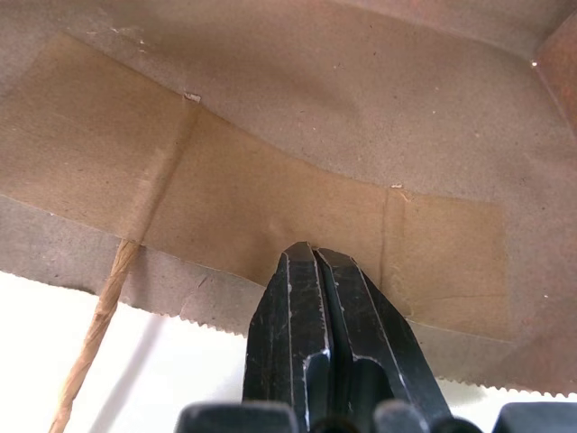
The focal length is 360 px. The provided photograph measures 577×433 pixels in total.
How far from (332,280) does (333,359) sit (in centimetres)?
1.7

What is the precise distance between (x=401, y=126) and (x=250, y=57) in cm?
5.9

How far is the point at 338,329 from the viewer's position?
6.5cm

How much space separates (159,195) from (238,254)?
0.091 feet

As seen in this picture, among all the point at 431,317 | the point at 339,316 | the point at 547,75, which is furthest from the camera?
the point at 547,75

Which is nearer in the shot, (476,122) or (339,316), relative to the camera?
(339,316)

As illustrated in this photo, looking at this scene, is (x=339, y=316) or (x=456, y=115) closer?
(x=339, y=316)

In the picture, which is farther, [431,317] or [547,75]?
[547,75]

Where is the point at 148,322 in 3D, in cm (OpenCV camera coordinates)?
(-3.7, 2.8, 9.5)

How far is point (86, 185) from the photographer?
9.6cm

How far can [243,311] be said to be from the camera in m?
0.097

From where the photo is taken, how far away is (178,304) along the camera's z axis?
0.312 ft

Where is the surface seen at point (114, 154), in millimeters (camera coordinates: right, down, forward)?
(-49, -18, 101)

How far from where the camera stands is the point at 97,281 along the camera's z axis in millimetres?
92

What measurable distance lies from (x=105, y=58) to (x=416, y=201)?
4.46 inches

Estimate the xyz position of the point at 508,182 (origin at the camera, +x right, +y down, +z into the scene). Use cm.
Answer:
(7.8, -1.2, 12.2)

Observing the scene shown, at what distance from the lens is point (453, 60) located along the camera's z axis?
0.452ft

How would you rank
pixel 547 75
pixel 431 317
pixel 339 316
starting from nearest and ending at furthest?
pixel 339 316, pixel 431 317, pixel 547 75

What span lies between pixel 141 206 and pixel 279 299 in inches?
1.99

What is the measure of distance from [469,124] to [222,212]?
9.6 cm

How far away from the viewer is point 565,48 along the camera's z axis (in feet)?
0.437

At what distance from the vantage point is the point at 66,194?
0.309ft

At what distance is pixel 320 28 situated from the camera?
130 millimetres
